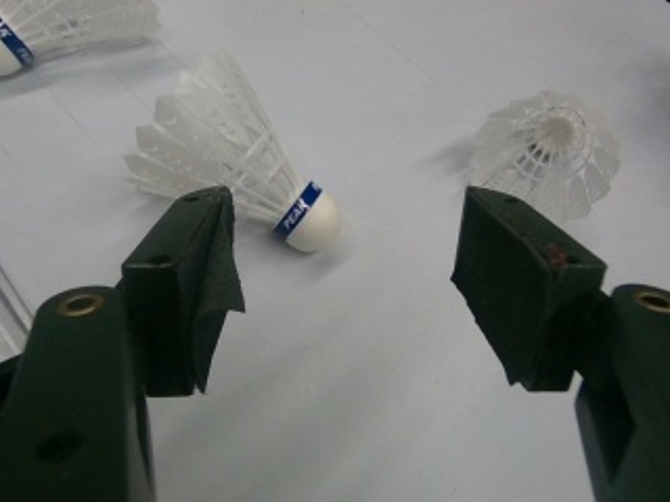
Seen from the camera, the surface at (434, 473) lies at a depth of 16 cm.
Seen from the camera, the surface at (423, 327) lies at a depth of 19 cm.
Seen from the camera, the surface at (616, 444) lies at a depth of 7 cm.
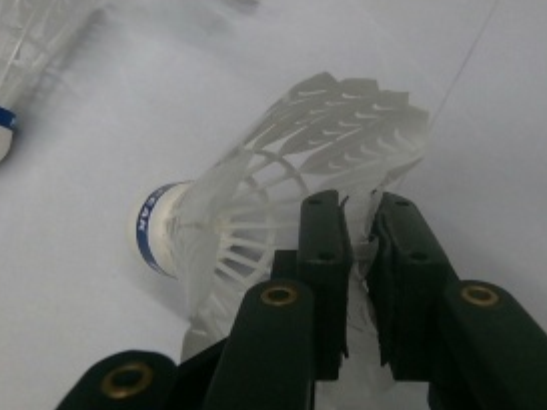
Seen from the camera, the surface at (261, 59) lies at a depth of 16 cm.
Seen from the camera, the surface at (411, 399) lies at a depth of 10 cm.
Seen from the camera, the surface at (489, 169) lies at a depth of 12 cm.
